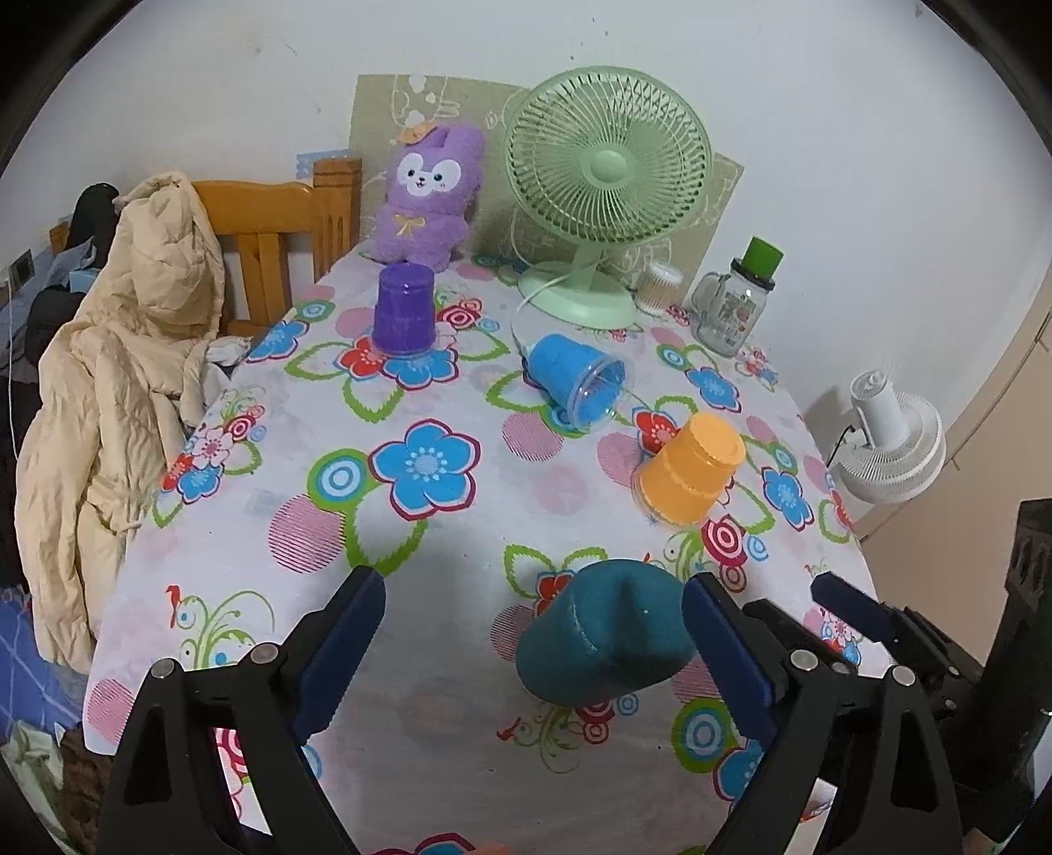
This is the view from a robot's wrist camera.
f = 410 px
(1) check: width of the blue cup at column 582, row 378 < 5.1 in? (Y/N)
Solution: Y
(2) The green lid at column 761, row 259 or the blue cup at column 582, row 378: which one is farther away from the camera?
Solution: The green lid
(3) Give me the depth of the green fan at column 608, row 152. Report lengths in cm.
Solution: 30.1 cm
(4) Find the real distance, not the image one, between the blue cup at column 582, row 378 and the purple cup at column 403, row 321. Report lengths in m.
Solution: 0.175 m
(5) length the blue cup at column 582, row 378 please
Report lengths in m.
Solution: 0.095 m
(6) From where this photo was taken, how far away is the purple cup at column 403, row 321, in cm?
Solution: 34.9 cm
